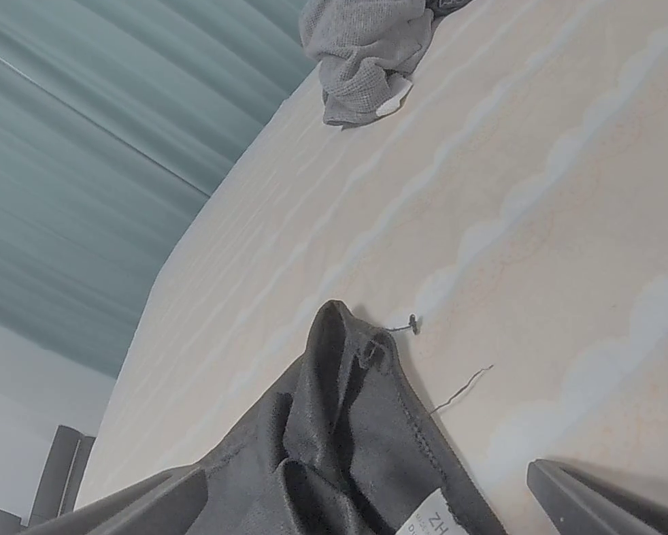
Q1. How far does the camera sit from the spot at 471,450? Answer in m.
A1. 0.10

Q2. what depth is the spot at 309,293 at
Answer in m.
A2. 0.24

Q3. Report the depth value at the spot at 256,284. Answer in m.
A3. 0.34

Q4. Now determine: the spot at 426,508 or the spot at 473,333, which is farther from the camera?
A4. spot at 473,333

Q5. Is the spot at 496,520 at a shallower depth than the spot at 154,290?
A5. Yes

